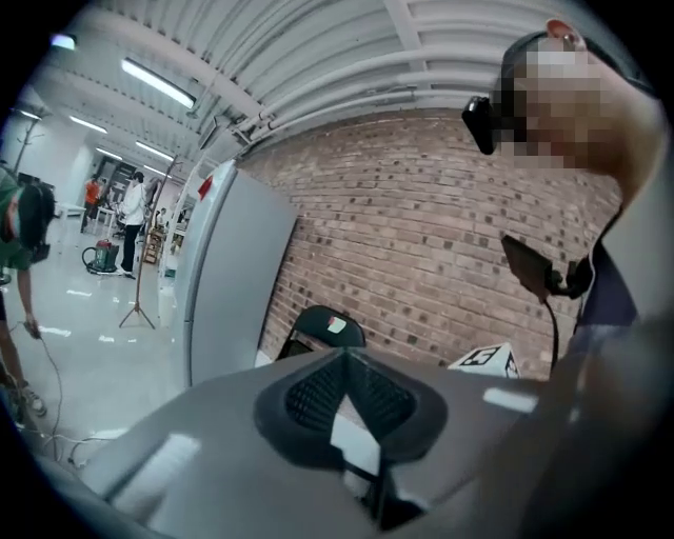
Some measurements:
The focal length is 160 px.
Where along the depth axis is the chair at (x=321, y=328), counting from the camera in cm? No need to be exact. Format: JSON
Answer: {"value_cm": 83}
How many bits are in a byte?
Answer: Eight bits
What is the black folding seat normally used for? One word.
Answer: Sitting
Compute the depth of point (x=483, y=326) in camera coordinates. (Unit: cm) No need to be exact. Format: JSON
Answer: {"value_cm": 53}
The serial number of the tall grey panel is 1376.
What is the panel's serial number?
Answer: 1376
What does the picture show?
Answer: A fisheye view over a gripper in a bright workshop-like room, with a brick wall, a person wearing head-mounted gear on the right, and other people on the left.
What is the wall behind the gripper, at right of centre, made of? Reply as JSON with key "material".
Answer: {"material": "brick"}
